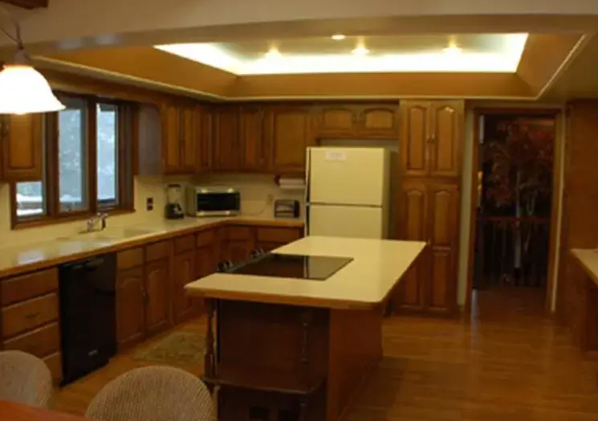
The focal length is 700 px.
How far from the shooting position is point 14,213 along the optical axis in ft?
15.6

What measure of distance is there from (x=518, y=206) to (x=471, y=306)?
5.24 feet

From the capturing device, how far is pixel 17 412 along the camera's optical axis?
2.07m

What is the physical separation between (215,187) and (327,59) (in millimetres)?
1707

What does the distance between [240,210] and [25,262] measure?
3.44 meters

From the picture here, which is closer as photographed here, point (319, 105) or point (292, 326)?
point (292, 326)

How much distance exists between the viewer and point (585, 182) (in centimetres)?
607

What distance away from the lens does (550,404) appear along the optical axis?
4291 millimetres

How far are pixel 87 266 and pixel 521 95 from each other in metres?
3.92

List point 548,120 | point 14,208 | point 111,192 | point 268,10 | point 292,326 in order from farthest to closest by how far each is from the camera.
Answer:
point 548,120, point 111,192, point 14,208, point 292,326, point 268,10

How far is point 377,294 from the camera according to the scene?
328 cm

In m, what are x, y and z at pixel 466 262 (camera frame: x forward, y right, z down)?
(6.91, 1.64, 0.51)

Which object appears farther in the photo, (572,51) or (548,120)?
(548,120)

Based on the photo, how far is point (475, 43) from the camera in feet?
17.7

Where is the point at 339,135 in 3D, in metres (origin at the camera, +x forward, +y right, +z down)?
(6.82, 0.39, -0.73)

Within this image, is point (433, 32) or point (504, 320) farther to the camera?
point (504, 320)

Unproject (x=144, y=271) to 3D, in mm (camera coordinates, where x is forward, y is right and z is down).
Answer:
(5331, -1198, 469)

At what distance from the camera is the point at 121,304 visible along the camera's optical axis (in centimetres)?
503

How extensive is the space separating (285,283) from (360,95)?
3.33 m

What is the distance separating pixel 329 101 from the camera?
6.76 meters

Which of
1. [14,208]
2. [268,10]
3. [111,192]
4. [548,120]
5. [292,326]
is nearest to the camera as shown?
[268,10]

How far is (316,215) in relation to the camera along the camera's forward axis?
6.53 meters

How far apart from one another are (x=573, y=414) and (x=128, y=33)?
3.27 meters
